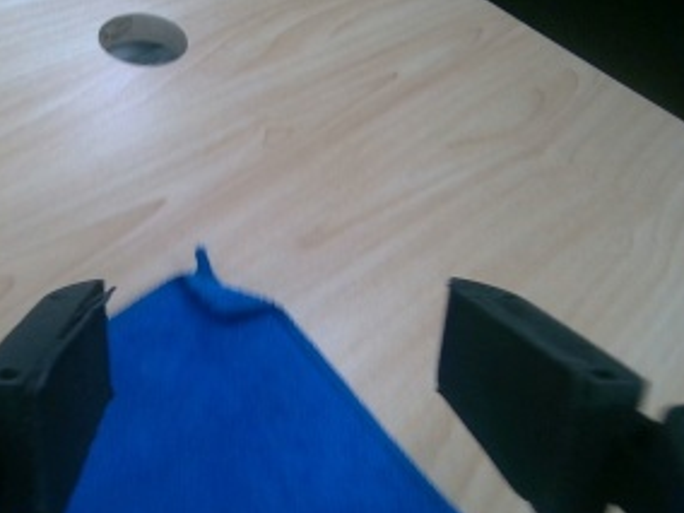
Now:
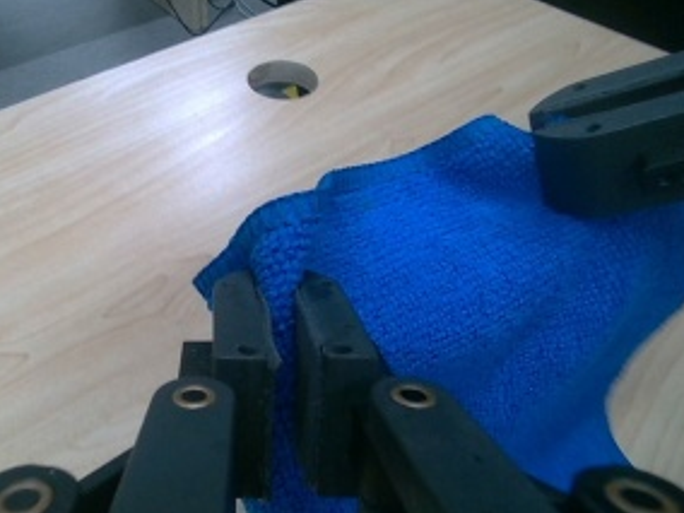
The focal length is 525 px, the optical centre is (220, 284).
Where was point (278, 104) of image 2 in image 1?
[133, 71]
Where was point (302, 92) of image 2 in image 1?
[166, 57]
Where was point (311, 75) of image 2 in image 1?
[181, 36]
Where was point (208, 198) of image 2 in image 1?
[22, 195]
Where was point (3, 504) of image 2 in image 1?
on the gripper
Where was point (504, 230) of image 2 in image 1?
moved
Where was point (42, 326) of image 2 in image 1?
out of view
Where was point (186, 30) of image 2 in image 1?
out of view
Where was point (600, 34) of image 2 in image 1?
[503, 21]
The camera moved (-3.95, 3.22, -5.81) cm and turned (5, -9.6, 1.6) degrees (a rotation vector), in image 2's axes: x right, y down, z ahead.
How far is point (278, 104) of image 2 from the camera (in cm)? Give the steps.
Match in image 1: (133, 71)
Lens distortion: small
Without the rotation = (133, 71) rotated by (-5, 9.6, -1.6) degrees = (218, 126)
Disparity in x = 218 - 278 = -60 px
Pixels from centre = 218 - 220 = -2 px
Depth = (focal length * move right - pixels from centre * move ahead) / disparity = (525 * (-3.95) - (-2) * (-5.81)) / (-60) = (-2073.75 - 11.62) / (-60) = -2085.37 / (-60) = 34.8 cm
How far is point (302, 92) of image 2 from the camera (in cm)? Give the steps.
Match in image 1: (166, 57)
Lens distortion: small
Without the rotation = (166, 57) rotated by (-5, 9.6, -1.6) degrees = (249, 111)
Disparity in x = 249 - 302 = -53 px
Pixels from centre = 249 - 220 = 29 px
Depth = (focal length * move right - pixels from centre * move ahead) / disparity = (525 * (-3.95) - 29 * (-5.81)) / (-53) = (-2073.75 - (-168.49)) / (-53) = -1905.26 / (-53) = 35.9 cm
